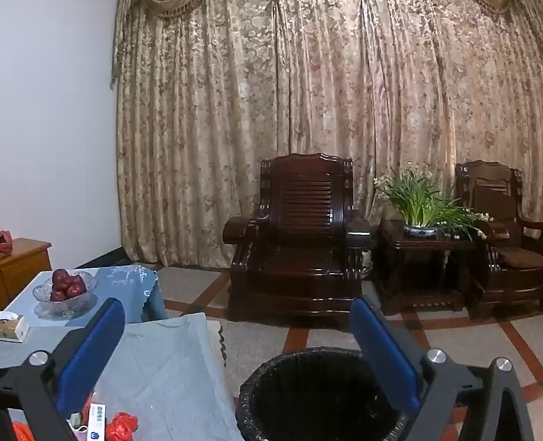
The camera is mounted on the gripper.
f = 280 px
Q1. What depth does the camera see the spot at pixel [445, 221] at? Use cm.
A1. 161.1

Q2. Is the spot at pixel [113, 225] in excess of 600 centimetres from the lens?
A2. No

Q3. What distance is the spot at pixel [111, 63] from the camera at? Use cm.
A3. 225.2

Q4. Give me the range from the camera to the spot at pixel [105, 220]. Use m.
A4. 2.418

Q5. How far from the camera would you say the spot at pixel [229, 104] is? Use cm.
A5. 224.1

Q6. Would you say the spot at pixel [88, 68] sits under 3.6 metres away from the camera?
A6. Yes

